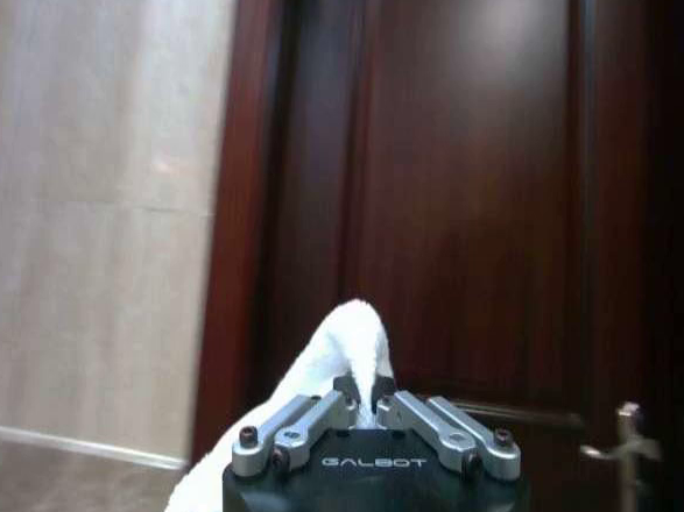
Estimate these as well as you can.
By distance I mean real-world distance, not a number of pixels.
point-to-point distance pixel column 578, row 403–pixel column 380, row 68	0.573 meters
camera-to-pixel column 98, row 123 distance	0.690 meters
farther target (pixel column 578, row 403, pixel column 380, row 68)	pixel column 380, row 68
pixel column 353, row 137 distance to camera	0.739 meters
